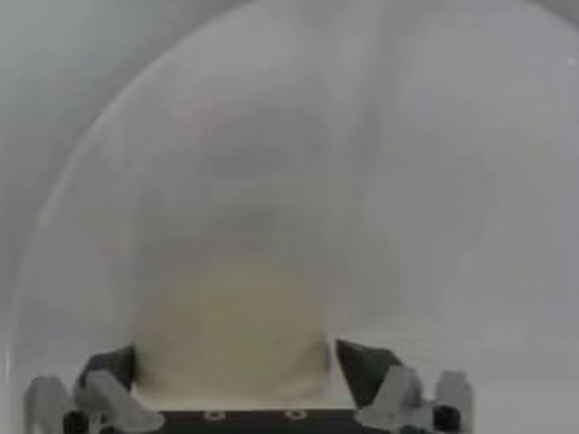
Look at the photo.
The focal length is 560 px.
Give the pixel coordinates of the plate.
(518, 161)
